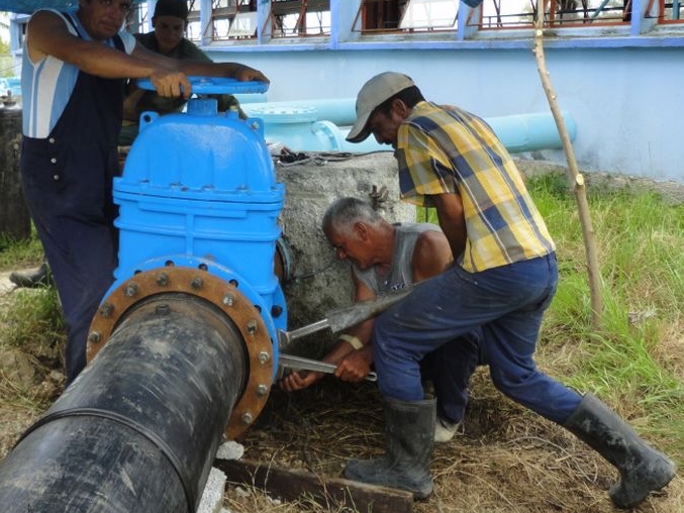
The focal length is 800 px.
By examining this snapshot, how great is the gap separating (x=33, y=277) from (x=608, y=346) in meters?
3.67

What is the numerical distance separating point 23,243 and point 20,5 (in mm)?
3421

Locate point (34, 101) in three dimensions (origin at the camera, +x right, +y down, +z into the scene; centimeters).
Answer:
(-116, -59, 299)

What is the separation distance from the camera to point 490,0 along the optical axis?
861 cm

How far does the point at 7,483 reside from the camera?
1495 mm

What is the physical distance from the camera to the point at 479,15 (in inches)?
333

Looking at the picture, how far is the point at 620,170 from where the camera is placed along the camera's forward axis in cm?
723

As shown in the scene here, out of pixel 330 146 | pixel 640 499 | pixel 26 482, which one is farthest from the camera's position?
pixel 330 146

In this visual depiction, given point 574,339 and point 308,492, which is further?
point 574,339

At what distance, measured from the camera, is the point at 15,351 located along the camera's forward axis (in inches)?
155

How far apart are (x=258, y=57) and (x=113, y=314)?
9973 mm

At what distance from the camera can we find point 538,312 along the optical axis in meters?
3.01

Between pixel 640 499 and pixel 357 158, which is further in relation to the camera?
pixel 357 158

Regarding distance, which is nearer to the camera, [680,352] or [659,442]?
[659,442]

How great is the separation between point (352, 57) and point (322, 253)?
6.90 metres

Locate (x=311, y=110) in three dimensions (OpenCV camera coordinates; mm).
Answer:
(-216, -1041, 5676)

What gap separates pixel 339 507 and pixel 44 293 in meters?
2.48

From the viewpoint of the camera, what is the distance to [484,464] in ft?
10.7

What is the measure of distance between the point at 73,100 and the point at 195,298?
1.06 meters

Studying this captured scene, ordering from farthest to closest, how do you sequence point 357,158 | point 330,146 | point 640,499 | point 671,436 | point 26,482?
point 330,146 → point 357,158 → point 671,436 → point 640,499 → point 26,482

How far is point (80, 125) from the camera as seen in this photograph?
3.05 m

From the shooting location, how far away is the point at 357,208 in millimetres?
3197

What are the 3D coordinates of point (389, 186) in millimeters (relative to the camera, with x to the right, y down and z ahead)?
(231, -342, 3887)
